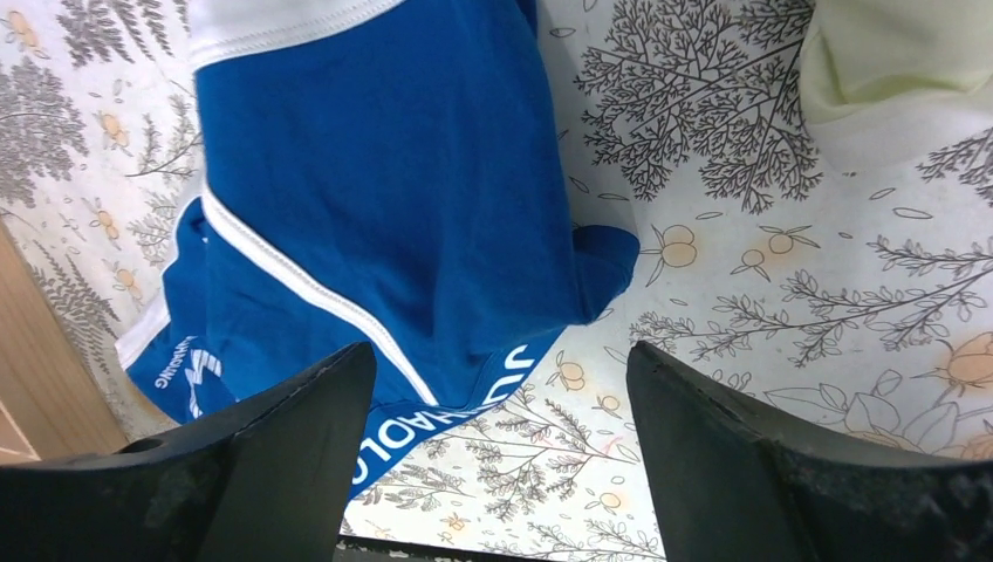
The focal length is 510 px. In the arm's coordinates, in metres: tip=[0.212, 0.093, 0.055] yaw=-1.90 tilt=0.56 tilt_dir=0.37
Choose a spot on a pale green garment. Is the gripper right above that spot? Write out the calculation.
Pale green garment: at (898, 53)
Spot straight below the gripper: (511, 331)
Offset right in the image ≈ 0.083 m
Offset up in the image ≈ 0.079 m
Image right, in the arm's axes = (cos(yaw), sin(yaw)) = (cos(-1.90), sin(-1.90)) = (-0.323, -0.946)
Image up, in the arm's axes = (-sin(yaw), cos(yaw)) = (0.946, -0.323)
Move = offset right * image right + offset up * image up = 0.083 * (-0.323, -0.946) + 0.079 * (0.946, -0.323) = (0.048, -0.104) m
New position = tip + move = (0.212, 0.093) + (0.048, -0.104) = (0.260, -0.011) m
Length of the move = sqrt(0.048^2 + (-0.104)^2) = 0.115 m
Lined up (within 0.02 m)? 0.115 >= 0.02, so no
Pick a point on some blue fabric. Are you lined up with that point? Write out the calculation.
Blue fabric: at (384, 166)
Spot straight below the gripper: (511, 331)
Offset right in the image ≈ -0.048 m
Offset up in the image ≈ 0.045 m
Image right, in the arm's axes = (cos(yaw), sin(yaw)) = (cos(-1.90), sin(-1.90)) = (-0.323, -0.946)
Image up, in the arm's axes = (-sin(yaw), cos(yaw)) = (0.946, -0.323)
Move = offset right * image right + offset up * image up = -0.048 * (-0.323, -0.946) + 0.045 * (0.946, -0.323) = (0.058, 0.031) m
New position = tip + move = (0.212, 0.093) + (0.058, 0.031) = (0.270, 0.124) m
Length of the move = sqrt(0.058^2 + 0.031^2) = 0.066 m
Lined up (within 0.02 m)? 0.066 >= 0.02, so no
